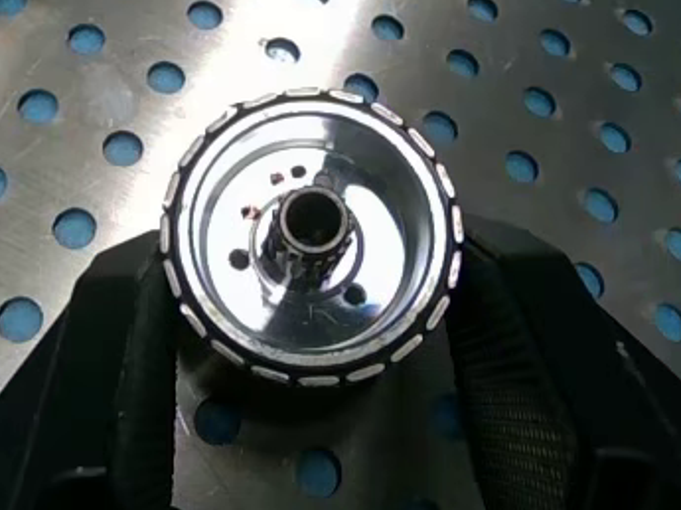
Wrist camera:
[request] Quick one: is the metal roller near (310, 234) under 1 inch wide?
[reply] No
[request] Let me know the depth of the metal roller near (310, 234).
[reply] Somewhere near 9.2 centimetres.
